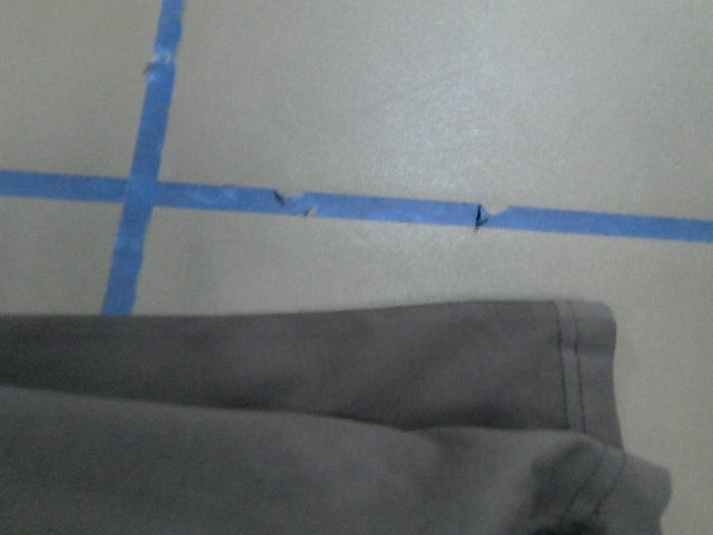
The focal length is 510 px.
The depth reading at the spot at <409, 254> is 19 centimetres.
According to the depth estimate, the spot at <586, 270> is 19 centimetres from the camera.
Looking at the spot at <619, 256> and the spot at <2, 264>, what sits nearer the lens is the spot at <2, 264>.
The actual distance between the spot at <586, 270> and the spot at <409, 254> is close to 7 centimetres.
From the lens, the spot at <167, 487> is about 15 centimetres away.
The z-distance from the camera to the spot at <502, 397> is 17 centimetres.
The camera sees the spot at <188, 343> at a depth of 17 centimetres.
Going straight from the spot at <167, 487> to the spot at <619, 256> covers 18 centimetres.
